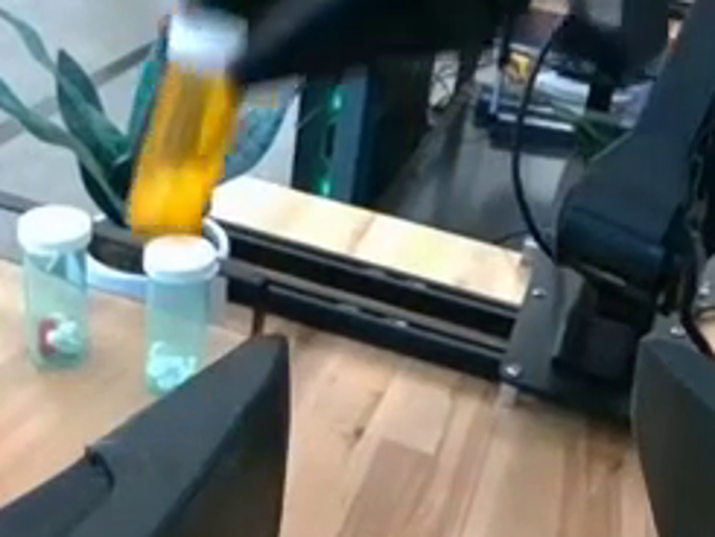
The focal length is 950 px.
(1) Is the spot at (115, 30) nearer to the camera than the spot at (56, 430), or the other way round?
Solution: The spot at (56, 430).
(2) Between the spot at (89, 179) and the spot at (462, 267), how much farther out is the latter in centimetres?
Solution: Approximately 20.7 cm.
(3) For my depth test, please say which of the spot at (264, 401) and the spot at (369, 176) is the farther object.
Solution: The spot at (369, 176).
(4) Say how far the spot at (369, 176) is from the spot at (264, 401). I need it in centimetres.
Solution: Approximately 198.7 cm.
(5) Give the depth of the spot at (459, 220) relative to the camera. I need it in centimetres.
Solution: Approximately 224.4 cm.
